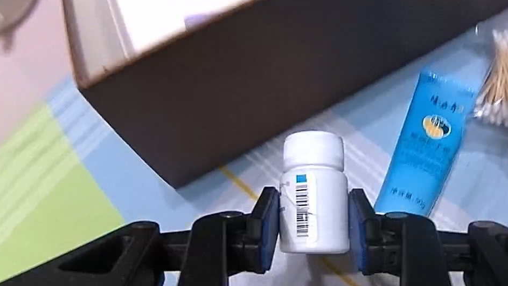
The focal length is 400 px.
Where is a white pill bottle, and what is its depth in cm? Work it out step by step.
Position in the image: (313, 193)
Endpoints: (313, 130), (314, 254)
Apparent size = sqrt((314 - 313)^2 + (254 - 130)^2) = 124 px
Real size: about 4.7 cm
Depth = focal length * real size / apparent size = 400 * 4.7 / 124 = 15.2 cm
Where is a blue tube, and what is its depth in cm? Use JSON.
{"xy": [427, 152], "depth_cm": 22.8}
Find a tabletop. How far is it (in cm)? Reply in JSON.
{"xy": [53, 187], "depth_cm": 23.8}
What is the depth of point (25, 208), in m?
0.230
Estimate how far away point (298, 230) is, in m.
0.138
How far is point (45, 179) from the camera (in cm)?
24.1
